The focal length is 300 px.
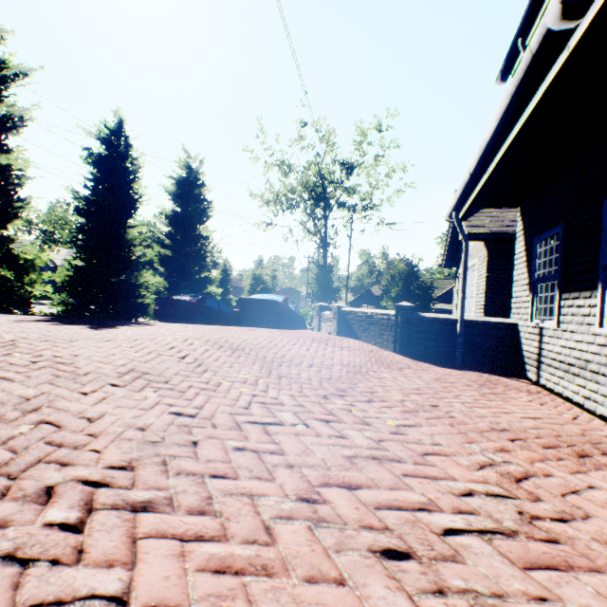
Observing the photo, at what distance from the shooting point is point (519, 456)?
2447 mm

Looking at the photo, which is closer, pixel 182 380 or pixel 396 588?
pixel 396 588

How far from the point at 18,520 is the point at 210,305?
12536 millimetres

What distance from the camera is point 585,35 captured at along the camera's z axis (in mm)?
2307

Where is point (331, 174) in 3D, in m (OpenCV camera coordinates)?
(2.88, -13.33, 31.25)

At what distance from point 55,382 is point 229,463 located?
2331mm

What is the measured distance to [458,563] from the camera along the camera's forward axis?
53.3 inches

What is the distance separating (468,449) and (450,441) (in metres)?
0.14

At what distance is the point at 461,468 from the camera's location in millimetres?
2182

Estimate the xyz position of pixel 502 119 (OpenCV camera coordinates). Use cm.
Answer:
(219, -204, 335)

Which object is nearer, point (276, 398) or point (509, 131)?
point (276, 398)

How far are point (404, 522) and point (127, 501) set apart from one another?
1440mm

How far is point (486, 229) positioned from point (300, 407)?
841 cm

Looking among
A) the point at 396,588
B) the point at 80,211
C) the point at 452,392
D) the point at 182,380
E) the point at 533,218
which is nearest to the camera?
the point at 396,588

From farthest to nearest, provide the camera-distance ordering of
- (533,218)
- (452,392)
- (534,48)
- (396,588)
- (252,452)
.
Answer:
1. (533,218)
2. (452,392)
3. (534,48)
4. (252,452)
5. (396,588)

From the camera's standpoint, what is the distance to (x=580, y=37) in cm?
233

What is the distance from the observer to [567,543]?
153cm

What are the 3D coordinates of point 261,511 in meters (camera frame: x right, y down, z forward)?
(-0.22, 1.08, 1.57)

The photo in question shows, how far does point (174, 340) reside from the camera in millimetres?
5762

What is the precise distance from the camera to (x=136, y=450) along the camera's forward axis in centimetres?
204

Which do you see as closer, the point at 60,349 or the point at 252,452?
the point at 252,452

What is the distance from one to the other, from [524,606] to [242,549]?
3.74 feet

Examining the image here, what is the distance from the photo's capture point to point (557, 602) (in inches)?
47.6
